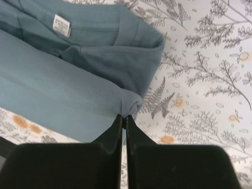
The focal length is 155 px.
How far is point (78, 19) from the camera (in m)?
0.196
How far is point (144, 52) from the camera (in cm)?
19.3
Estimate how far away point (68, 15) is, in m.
0.197
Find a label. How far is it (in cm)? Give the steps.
Pixel: (61, 24)
Opposite edges: (53, 21), (71, 30)
Apparent size = √((71 − 53)² + (30 − 21)²) = 20 px
Real size ≈ 2.6 cm
Depth = focal length × real size / apparent size = 155 × 2.6 / 20 = 20.1 cm
